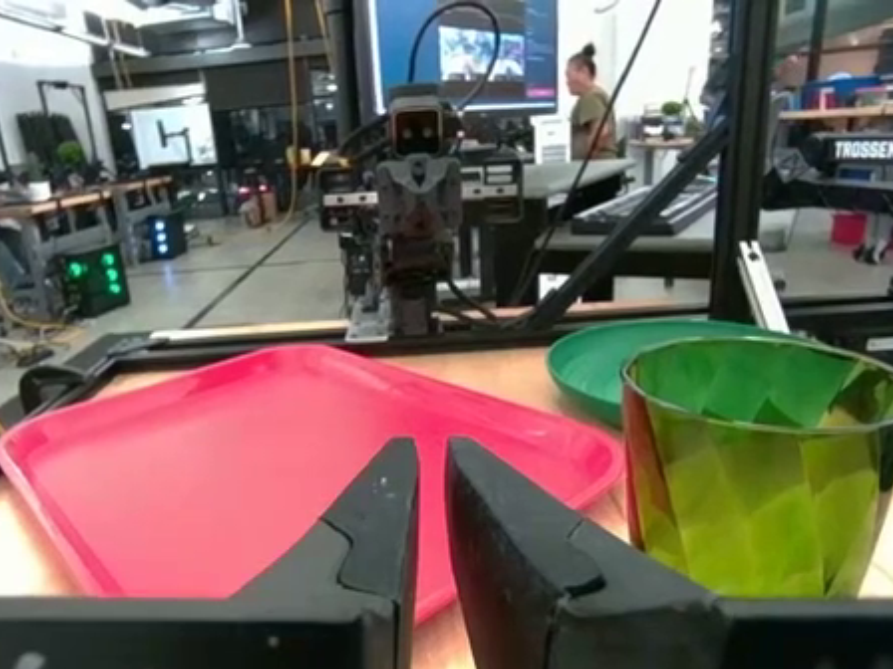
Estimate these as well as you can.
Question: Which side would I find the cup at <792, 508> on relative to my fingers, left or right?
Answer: Right.

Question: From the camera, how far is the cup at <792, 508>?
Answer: 19.3 cm.

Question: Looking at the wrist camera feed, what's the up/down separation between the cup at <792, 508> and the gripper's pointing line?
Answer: Down by 5.1 cm.

